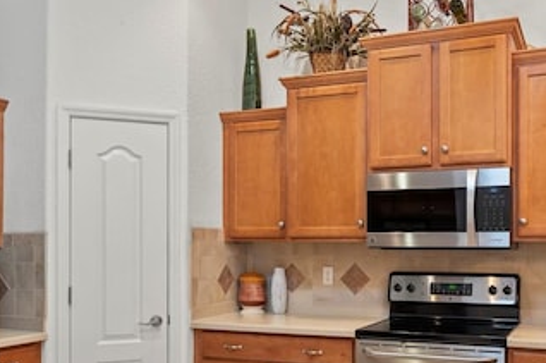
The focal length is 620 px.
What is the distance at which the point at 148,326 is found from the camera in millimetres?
3391

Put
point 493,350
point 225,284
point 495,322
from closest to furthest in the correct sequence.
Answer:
point 493,350 → point 495,322 → point 225,284

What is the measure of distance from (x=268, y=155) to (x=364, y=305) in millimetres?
1064

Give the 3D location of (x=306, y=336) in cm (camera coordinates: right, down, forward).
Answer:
(18, 81, 315)

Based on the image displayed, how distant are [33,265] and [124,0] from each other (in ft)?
4.92

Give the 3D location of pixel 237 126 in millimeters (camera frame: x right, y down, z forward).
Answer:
(-202, -322, 3837)

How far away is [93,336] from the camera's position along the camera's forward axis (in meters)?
3.31

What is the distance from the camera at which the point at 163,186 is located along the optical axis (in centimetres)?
350

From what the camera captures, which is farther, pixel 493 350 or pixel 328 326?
pixel 328 326

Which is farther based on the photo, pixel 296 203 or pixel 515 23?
pixel 296 203

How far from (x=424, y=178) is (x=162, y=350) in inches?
67.1

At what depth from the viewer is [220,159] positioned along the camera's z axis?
152 inches

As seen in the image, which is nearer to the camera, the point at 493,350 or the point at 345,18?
the point at 493,350

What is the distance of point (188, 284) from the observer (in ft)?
11.4

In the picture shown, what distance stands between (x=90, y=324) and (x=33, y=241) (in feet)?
1.70

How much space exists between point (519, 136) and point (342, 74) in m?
1.02

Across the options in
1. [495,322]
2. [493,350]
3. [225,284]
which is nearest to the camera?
[493,350]

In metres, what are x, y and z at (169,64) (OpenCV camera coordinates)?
(-0.56, -0.63, 3.60)

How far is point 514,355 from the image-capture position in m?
2.64

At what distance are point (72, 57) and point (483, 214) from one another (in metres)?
2.28

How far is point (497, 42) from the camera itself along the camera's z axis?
298cm

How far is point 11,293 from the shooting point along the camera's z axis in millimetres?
3419

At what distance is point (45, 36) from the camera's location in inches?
136
